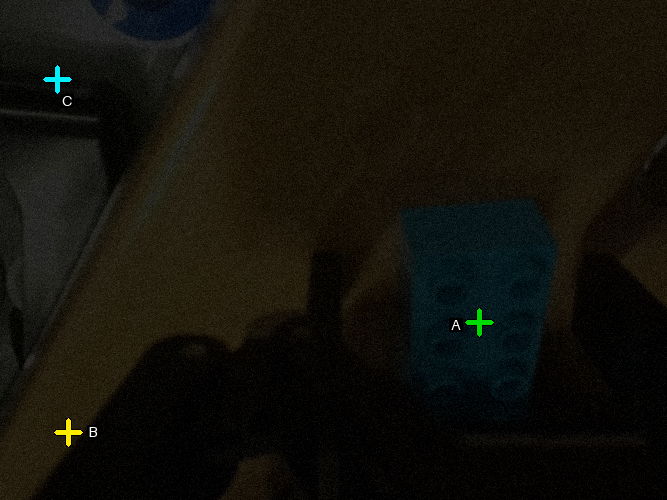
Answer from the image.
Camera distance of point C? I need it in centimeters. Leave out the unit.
26.8

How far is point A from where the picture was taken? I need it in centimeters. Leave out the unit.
15.0

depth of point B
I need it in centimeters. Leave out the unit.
19.4

